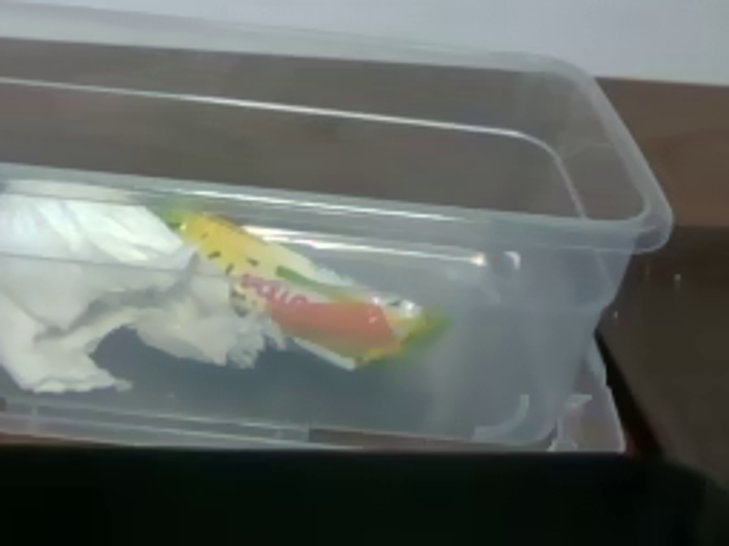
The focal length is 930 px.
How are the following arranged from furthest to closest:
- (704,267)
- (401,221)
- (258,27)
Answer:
(258,27) → (704,267) → (401,221)

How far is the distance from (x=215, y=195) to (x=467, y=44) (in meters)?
0.38

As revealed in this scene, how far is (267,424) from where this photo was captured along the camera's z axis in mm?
320

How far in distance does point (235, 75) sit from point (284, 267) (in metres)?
0.13

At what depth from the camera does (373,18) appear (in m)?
0.58

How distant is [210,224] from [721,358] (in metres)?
0.23

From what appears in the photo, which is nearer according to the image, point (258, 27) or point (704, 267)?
point (704, 267)

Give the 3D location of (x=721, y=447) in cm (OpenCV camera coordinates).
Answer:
(12.8, 6.2, 35.4)

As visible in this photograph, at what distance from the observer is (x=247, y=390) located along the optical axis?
319mm

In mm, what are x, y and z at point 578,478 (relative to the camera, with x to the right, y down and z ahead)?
(63, 61, 289)

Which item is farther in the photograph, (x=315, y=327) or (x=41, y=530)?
(x=315, y=327)

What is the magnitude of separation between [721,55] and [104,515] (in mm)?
523

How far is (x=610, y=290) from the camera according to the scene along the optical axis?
0.29 metres

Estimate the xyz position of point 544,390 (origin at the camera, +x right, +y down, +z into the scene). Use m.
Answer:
(0.060, 0.039, 0.324)

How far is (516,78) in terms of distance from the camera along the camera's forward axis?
373 mm

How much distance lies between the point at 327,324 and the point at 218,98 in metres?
0.13

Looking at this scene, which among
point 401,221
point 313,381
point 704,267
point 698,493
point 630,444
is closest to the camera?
point 401,221

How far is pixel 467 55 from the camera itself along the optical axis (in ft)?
1.23

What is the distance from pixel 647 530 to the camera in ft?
0.97

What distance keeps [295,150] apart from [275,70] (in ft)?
0.13

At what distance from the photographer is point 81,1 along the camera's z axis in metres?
0.56

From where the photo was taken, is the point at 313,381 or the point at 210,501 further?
the point at 313,381

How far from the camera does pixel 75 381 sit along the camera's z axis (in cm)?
31.3
